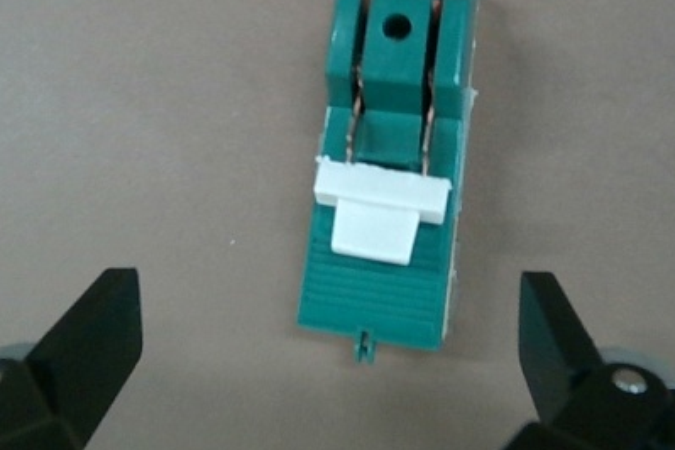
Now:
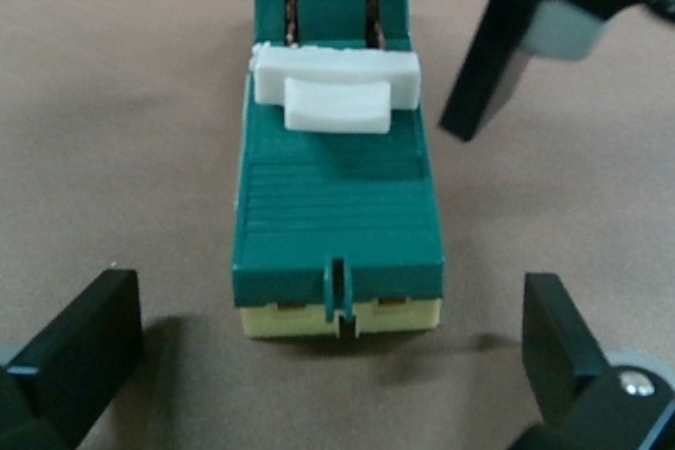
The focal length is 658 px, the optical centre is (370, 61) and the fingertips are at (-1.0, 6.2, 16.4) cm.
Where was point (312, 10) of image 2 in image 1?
[375, 96]
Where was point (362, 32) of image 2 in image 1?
[420, 110]
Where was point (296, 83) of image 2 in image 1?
[345, 206]
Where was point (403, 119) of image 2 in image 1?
[430, 227]
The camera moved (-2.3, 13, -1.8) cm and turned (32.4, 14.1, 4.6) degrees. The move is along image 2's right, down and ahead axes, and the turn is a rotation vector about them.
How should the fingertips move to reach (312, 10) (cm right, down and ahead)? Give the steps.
Match in image 1: (375, 96)
Lens distortion: small
With the camera's turn undone = (375, 96) rotated by (-32.4, -14.1, -4.6) degrees = (209, 547)
Disparity in y = 547 - 10 = 537 px
Pixels from centre = 547 - 61 = 486 px
Depth = (focal length * move down - pixels from centre * move ahead) / disparity = (658 * 13 - 486 * (-1.8)) / 537 = (8554 - (-874.8)) / 537 = 9428.8 / 537 = 17.6 cm
Right of the camera = (x - centre x) * depth / focal length = (312 - 370) * 17.6 / 658 = -1.6 cm
Down from the camera = (y - centre y) * depth / focal length = (10 - 61) * 17.6 / 658 = -1.4 cm
From the fingertips = (right, down, depth) - fingertips = (-1.6, -1.4, 17.6) - (-1.0, 6.2, 16.4) = (-0.6, -7.6, 1.2) cm
Between the fingers? no
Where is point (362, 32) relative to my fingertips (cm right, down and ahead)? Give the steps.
Match in image 1: (420, 110)
Lens distortion: small
With the camera's turn undone = (420, 110) rotated by (-32.4, -14.1, -4.6) degrees = (267, 558)
Disparity in y = 558 - 32 = 526 px
Pixels from centre = 558 - 61 = 497 px
Depth = (focal length * move down - pixels from centre * move ahead) / disparity = (658 * 13 - 497 * (-1.8)) / 526 = (8554 - (-894.6)) / 526 = 9448.6 / 526 = 18.0 cm
Right of the camera = (x - centre x) * depth / focal length = (362 - 370) * 18.0 / 658 = -0.2 cm
Down from the camera = (y - centre y) * depth / focal length = (32 - 61) * 18.0 / 658 = -0.8 cm
From the fingertips = (right, down, depth) - fingertips = (-0.2, -0.8, 18.0) - (-1.0, 6.2, 16.4) = (0.8, -7.0, 1.6) cm
Between the fingers? no
